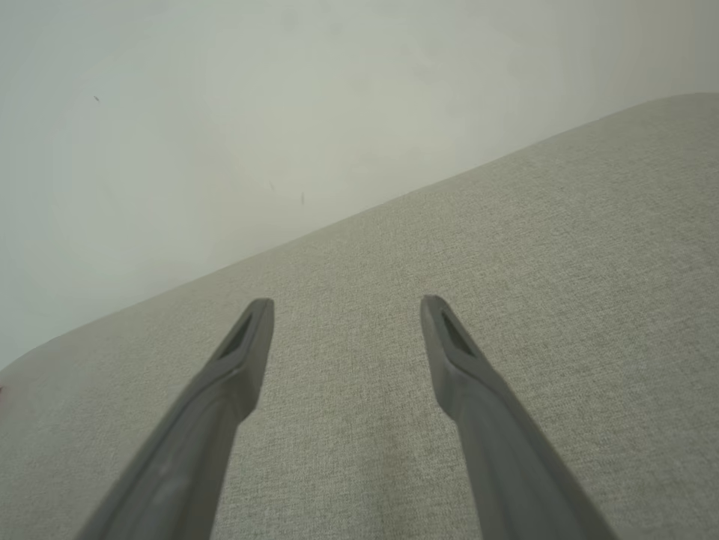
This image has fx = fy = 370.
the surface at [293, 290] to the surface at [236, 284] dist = 10.5 cm.
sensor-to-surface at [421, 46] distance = 49.3 cm.
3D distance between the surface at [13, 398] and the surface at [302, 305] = 39.9 cm.
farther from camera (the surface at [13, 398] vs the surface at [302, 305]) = The surface at [13, 398].
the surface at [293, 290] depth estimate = 33.8 cm.
